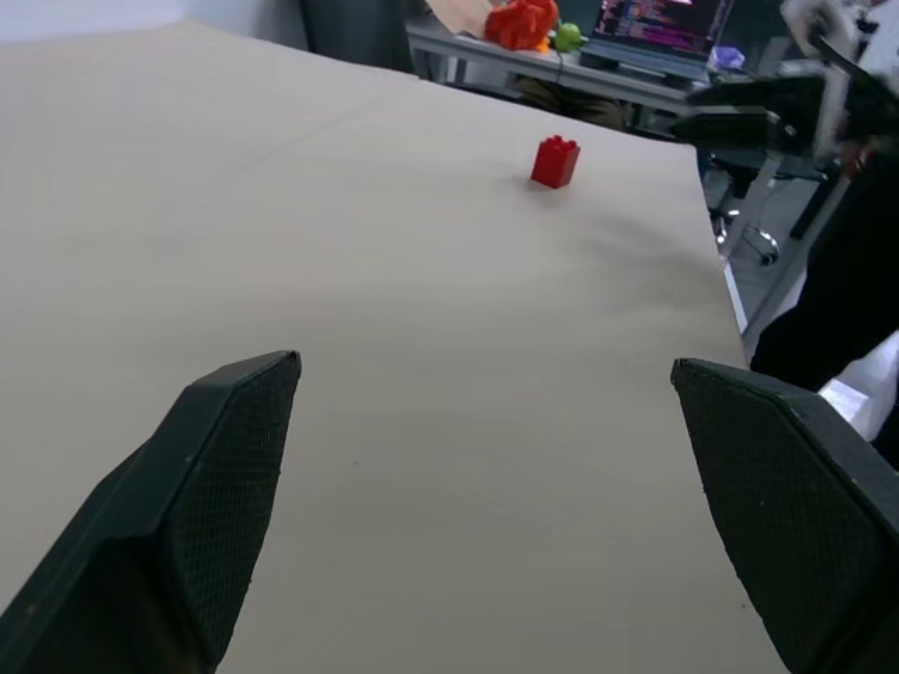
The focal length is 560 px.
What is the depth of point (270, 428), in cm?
8.6
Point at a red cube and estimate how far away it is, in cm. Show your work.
Pixel: (554, 159)
Edge pixels: (547, 185), (562, 138)
Size in the image = √((562 - 547)² + (185 - 138)²) = 49 px
Actual size ≈ 4.5 cm
Distance from the camera = focal length · actual size / size in the image = 560 · 4.5 / 49 = 51.4 cm
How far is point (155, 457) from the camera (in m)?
0.063
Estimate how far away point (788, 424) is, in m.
0.071
